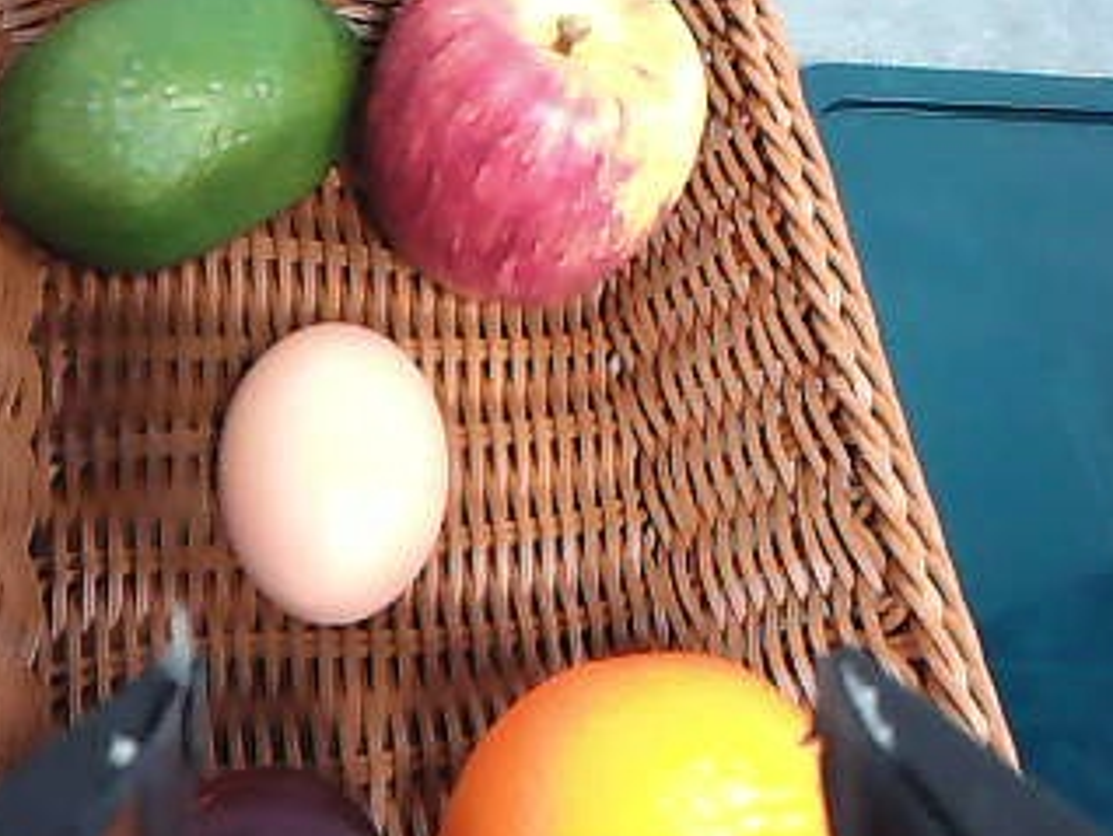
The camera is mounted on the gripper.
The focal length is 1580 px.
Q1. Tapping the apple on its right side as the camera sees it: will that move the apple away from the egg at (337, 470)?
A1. no

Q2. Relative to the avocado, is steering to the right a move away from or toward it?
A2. away from

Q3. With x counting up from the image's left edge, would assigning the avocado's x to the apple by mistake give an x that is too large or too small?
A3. too small

